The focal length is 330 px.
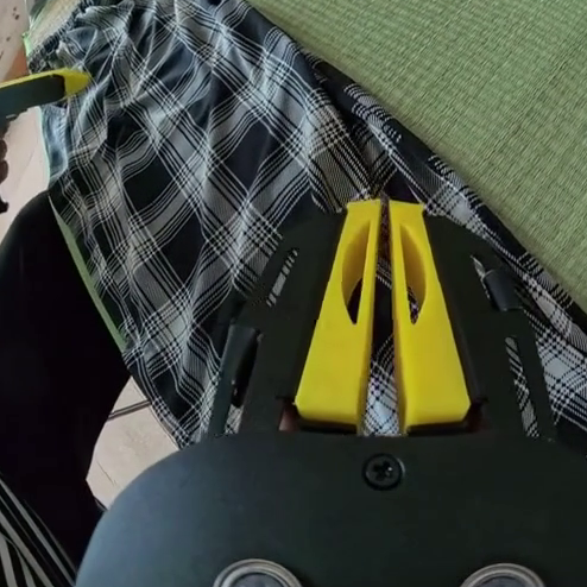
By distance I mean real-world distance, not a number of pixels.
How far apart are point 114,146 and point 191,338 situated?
0.187 meters

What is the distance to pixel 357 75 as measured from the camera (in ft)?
0.589

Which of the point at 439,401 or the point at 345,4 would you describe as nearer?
the point at 439,401

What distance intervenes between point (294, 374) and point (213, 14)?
0.935ft

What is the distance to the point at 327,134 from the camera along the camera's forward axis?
0.577 ft

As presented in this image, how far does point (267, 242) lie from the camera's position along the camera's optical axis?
20.1 centimetres

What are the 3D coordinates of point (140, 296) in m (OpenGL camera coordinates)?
(-0.113, -0.006, -0.241)

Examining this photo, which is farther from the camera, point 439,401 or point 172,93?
point 172,93

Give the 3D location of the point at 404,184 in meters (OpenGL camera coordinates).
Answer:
(0.057, 0.056, -0.160)

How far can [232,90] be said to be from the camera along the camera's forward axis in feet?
0.699

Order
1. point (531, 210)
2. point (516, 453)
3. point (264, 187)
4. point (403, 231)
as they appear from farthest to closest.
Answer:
1. point (264, 187)
2. point (531, 210)
3. point (403, 231)
4. point (516, 453)

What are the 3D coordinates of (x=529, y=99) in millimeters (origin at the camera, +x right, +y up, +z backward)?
(131, 107, -133)

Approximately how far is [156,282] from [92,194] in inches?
4.81

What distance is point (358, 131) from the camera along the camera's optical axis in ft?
0.552

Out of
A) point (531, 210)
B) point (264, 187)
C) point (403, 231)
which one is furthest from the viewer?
point (264, 187)

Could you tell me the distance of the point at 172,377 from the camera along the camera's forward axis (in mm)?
225

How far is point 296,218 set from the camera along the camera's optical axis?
191mm

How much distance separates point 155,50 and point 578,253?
0.372m

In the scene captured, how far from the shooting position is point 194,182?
22.9 centimetres

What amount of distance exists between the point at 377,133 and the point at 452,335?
13.3 centimetres

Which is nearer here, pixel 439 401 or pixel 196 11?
pixel 439 401

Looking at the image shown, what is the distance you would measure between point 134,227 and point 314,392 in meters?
0.231

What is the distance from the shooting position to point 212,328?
0.217 metres
